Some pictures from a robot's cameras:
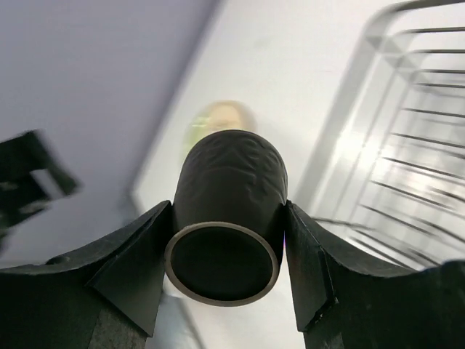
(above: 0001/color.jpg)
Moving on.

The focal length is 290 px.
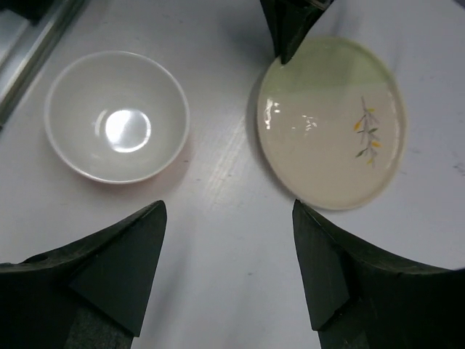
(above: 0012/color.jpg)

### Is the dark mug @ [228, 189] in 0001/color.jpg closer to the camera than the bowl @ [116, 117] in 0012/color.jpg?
Yep.

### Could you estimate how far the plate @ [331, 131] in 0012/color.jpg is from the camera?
About 36.2 cm.

